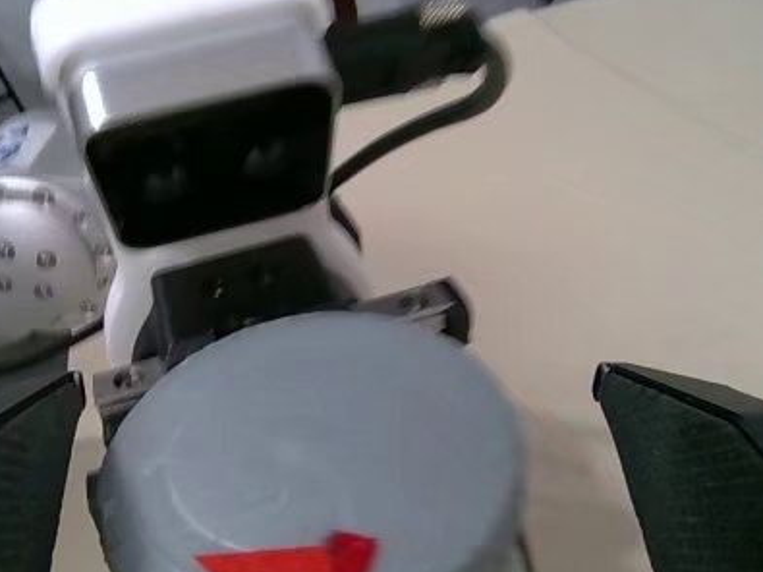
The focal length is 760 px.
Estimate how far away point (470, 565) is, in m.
0.07
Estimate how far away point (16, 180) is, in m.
0.22
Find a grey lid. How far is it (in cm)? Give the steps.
Position in the image: (310, 426)
Opposite edges: (102, 511), (522, 486)
Size in pixels = √((522 - 102)² + (511 - 486)²) = 421 px
Actual size ≈ 4.7 cm
Distance = focal length · actual size / size in pixels = 760 · 4.7 / 421 = 8.5 cm
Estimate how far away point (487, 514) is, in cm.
7.5
